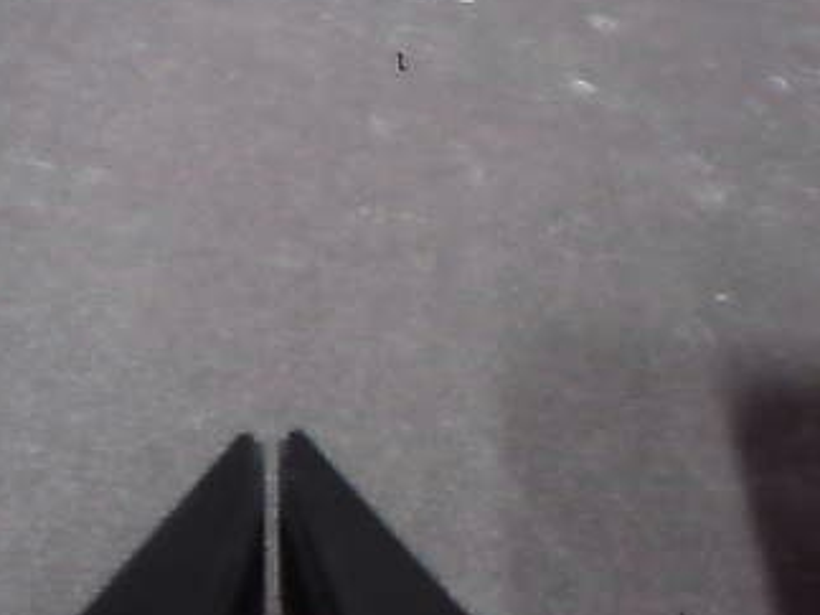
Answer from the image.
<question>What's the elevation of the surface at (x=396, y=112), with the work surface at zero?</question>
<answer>0.0 in.</answer>
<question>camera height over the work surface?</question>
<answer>8.4 in.</answer>
